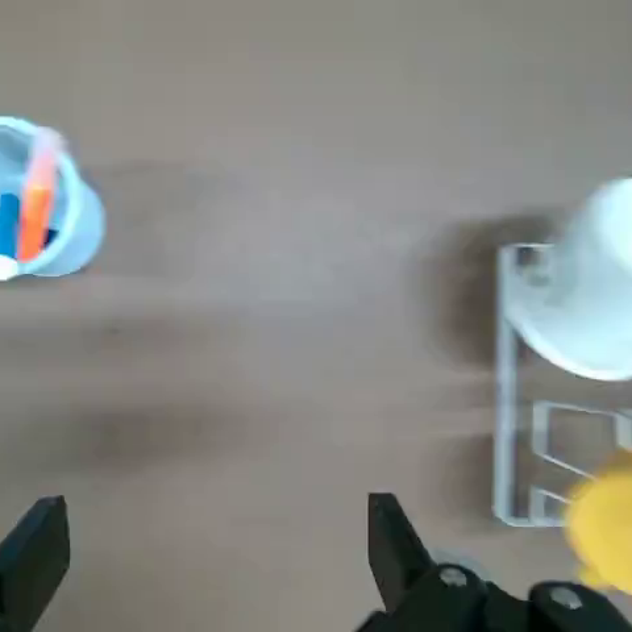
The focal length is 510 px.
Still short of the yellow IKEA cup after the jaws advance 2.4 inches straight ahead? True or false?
True
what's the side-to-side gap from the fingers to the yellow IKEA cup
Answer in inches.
8.2 to the right
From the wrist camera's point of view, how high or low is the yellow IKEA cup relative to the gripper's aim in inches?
2.6 down
